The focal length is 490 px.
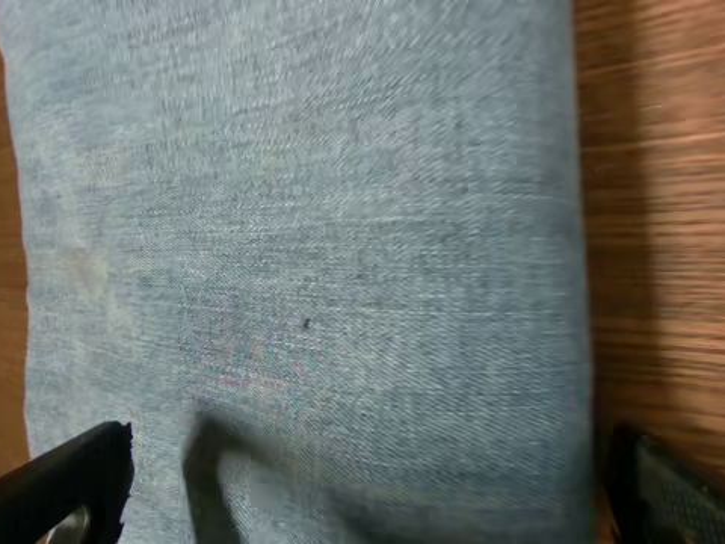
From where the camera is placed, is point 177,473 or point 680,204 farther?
point 177,473

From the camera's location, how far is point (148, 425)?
0.125 meters

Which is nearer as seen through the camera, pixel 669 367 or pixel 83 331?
pixel 669 367

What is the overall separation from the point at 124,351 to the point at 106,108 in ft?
0.212

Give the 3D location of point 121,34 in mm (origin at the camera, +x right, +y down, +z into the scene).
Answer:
(-61, -60, 124)

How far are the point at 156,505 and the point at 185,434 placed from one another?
2.3 cm

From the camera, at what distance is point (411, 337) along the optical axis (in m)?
0.083

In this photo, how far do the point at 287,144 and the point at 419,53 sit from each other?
31 millimetres

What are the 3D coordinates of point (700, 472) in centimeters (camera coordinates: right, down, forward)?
(5.0, 2.9, 7.0)

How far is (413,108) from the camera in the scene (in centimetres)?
8.2

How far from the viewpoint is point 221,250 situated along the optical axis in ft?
0.356

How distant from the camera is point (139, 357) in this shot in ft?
0.416

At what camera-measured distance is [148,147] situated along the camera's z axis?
4.79 inches

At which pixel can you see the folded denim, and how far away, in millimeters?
[296, 227], 96 millimeters

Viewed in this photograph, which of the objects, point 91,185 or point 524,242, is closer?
point 524,242

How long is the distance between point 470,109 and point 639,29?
0.047 metres

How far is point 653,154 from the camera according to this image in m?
0.096

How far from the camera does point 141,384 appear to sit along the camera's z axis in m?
0.127
